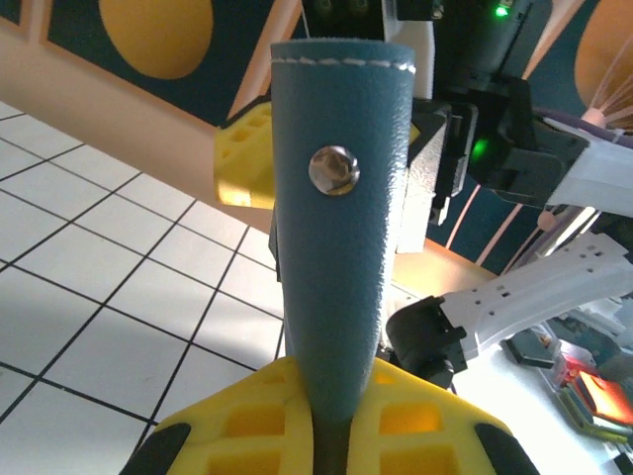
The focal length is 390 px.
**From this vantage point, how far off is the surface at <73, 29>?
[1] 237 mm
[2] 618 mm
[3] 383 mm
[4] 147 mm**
2

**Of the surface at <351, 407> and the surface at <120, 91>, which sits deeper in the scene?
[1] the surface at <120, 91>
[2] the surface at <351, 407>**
1

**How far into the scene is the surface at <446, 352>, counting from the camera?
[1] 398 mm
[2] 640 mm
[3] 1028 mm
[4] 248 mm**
1

